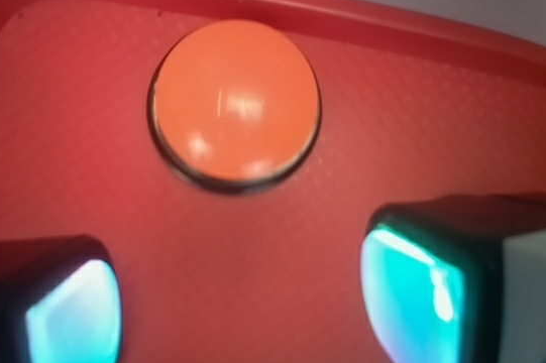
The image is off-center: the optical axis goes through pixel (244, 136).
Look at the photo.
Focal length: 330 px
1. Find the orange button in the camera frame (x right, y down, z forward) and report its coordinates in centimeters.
(-0.3, -1.2, 14.0)
